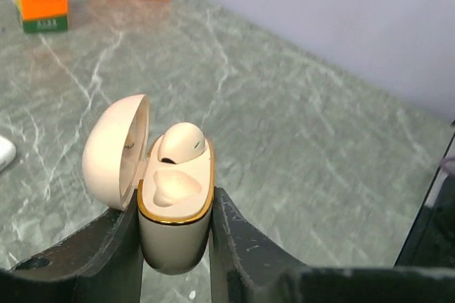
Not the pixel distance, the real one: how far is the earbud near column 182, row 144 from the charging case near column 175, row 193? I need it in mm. 20 mm
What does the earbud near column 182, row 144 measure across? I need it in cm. 1.5 cm
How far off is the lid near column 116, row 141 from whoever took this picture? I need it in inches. 4.3 in
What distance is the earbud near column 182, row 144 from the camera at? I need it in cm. 13.1 cm
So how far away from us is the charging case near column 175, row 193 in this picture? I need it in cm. 11.8 cm
